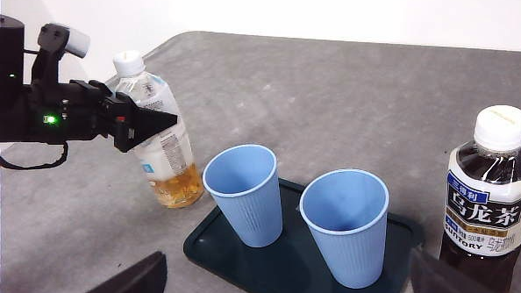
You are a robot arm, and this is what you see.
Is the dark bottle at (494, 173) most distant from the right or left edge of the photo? Left
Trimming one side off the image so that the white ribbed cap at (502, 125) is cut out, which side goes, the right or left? Right
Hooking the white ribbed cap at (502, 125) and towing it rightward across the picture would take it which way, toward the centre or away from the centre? Away from the centre
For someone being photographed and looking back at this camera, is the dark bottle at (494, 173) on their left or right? Left
